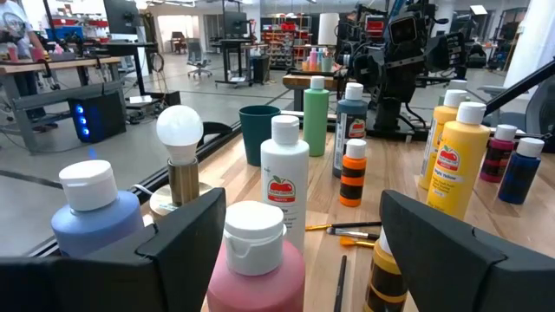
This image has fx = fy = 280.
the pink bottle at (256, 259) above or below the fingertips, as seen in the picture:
below
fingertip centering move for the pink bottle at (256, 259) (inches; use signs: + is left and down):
[0.8, 1.4]
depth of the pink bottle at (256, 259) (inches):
5.2
